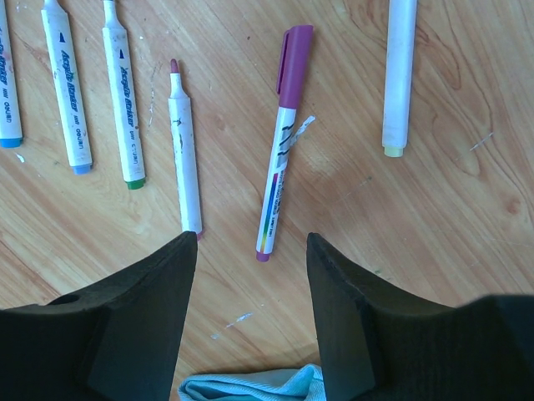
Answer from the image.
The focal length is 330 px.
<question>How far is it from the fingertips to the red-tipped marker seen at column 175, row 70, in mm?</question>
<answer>About 105 mm.</answer>
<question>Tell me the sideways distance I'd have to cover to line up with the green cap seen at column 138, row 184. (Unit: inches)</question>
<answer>2.9 in to the left.</answer>
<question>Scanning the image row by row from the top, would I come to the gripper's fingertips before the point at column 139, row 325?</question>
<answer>Yep.</answer>
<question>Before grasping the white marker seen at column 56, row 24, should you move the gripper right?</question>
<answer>Nope.</answer>
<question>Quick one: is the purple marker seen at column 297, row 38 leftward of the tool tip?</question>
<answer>Nope.</answer>
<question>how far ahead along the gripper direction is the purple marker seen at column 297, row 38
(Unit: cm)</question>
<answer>About 8.7 cm.</answer>
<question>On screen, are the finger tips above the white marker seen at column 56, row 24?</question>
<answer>Nope.</answer>
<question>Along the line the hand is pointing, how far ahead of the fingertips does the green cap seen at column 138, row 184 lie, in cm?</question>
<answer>About 5.8 cm.</answer>
